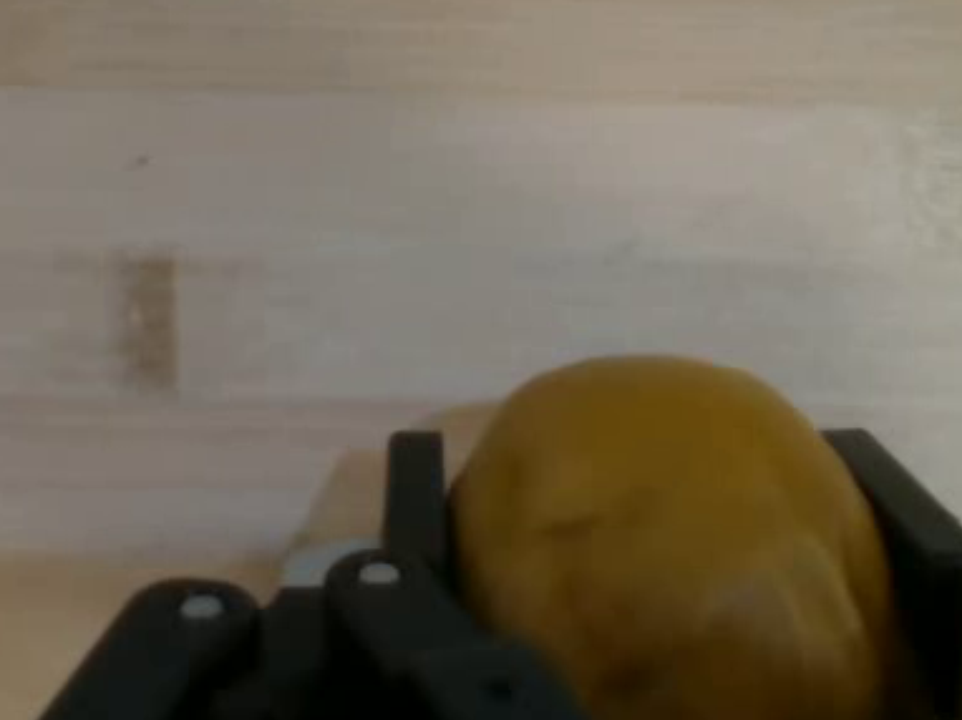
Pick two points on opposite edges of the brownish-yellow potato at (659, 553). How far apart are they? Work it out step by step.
Physical size ≈ 4.2 cm
Edge pixels: (460, 564), (880, 541)
Size in pixels = √((880 - 460)² + (564 - 541)²) = 421 px
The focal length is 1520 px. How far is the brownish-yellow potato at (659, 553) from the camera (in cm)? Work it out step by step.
Depth = focal length · physical size / size in pixels = 1520 · 4.2 / 421 = 15.2 cm
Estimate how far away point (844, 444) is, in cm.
17.3
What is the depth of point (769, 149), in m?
0.238
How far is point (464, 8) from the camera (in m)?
0.242
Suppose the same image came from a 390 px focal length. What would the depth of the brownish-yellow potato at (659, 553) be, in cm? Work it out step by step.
Depth = focal length · physical size / size in pixels = 390 · 4.2 / 421 = 3.9 cm
